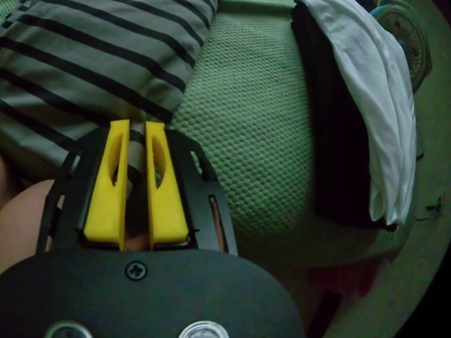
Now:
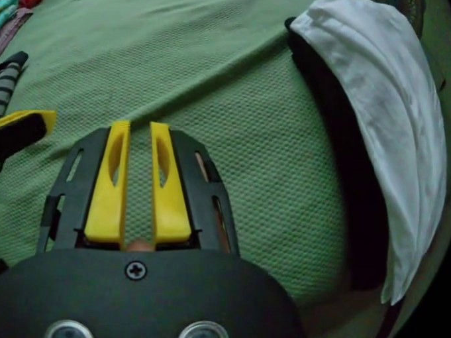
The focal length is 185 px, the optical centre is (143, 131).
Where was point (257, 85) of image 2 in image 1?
[255, 24]
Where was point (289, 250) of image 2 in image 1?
[255, 148]
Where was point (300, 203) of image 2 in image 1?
[271, 111]
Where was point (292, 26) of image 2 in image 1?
out of view
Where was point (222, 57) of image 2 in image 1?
out of view
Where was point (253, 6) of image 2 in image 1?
out of view
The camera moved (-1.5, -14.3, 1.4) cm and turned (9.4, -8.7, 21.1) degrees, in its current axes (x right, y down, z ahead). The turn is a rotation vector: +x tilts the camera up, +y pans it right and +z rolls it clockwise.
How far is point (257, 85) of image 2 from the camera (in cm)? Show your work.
Same point in image 1: (255, 24)
Lens distortion: too large to triangulate
Depth ≈ 25.8 cm
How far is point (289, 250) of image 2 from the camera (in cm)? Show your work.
Same point in image 1: (255, 148)
Lens distortion: too large to triangulate
Depth ≈ 14.8 cm
